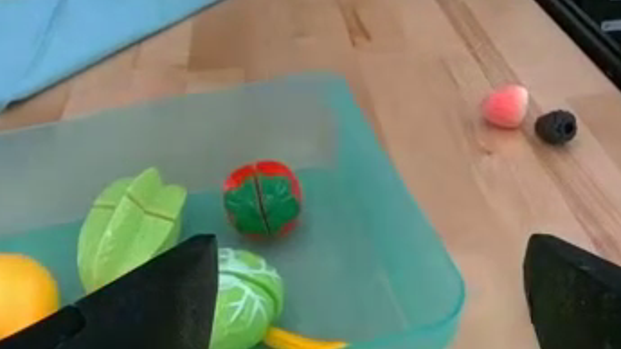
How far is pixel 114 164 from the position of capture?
341 mm

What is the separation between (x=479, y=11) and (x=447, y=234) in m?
0.294

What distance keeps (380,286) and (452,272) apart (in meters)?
0.079

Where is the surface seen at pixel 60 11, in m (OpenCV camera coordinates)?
(-0.245, -0.160, 0.570)

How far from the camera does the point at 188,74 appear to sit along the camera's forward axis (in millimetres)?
483

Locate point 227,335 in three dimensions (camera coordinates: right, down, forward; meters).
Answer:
(-0.036, 0.069, 0.254)

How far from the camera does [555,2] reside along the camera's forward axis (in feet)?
1.766

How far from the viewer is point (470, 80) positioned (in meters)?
0.452

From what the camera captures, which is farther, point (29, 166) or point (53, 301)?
point (29, 166)

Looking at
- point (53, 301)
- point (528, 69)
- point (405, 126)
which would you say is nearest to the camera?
point (53, 301)

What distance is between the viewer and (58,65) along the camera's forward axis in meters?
0.493

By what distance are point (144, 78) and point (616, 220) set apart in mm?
362

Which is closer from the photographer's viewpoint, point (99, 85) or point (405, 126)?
point (405, 126)

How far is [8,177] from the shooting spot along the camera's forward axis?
0.328 m

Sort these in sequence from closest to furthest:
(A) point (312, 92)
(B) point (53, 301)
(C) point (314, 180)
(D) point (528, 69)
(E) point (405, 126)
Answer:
(B) point (53, 301), (A) point (312, 92), (C) point (314, 180), (E) point (405, 126), (D) point (528, 69)

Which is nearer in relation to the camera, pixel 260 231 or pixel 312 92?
pixel 260 231

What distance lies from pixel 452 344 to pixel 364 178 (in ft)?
0.319

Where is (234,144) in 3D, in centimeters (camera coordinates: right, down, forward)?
(-4.6, -1.8, 35.6)

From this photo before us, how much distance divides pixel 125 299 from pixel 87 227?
24.4cm

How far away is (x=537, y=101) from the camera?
426 mm

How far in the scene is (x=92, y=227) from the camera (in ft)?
0.994

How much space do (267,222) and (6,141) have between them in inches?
5.84

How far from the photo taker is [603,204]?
0.342 metres
